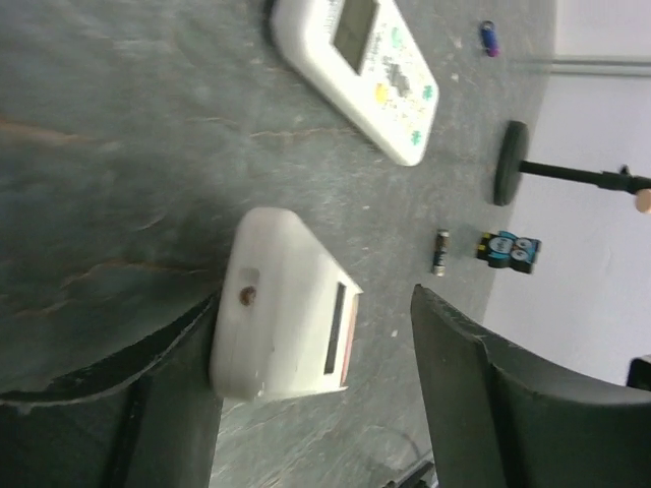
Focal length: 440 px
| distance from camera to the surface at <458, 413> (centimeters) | 9.8 |
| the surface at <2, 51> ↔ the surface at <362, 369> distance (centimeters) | 26.5 |
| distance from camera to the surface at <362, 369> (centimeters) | 30.3 |
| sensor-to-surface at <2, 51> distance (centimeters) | 8.8 |
